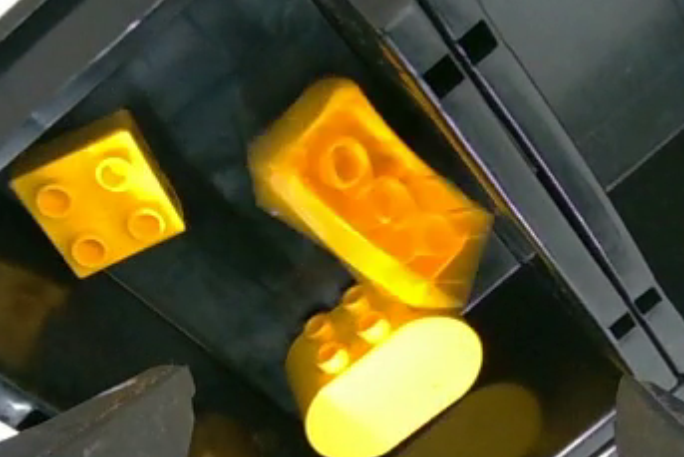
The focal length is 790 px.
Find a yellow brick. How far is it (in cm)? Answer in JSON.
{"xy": [92, 186], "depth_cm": 20.2}
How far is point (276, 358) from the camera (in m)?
0.270
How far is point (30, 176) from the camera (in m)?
0.197
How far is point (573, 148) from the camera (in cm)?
17.8
